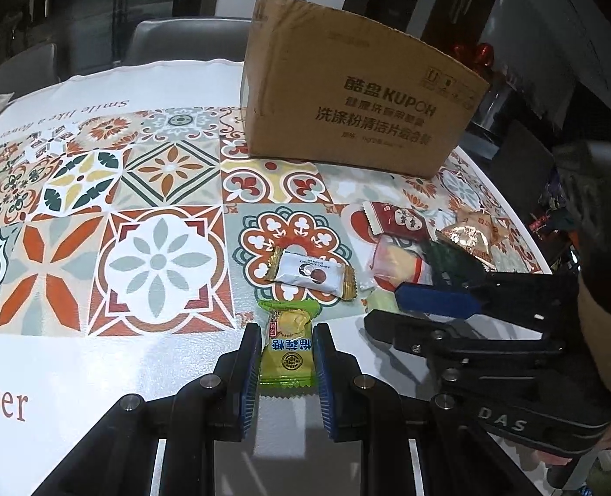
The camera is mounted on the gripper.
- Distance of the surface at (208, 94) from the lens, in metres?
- 0.329 metres
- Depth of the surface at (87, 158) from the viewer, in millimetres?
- 193 millimetres
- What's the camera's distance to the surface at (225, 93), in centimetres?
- 34.1 centimetres
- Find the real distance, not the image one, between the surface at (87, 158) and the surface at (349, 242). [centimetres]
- 26.6 centimetres
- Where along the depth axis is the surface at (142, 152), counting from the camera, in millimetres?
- 214 millimetres
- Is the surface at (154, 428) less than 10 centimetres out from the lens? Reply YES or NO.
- YES
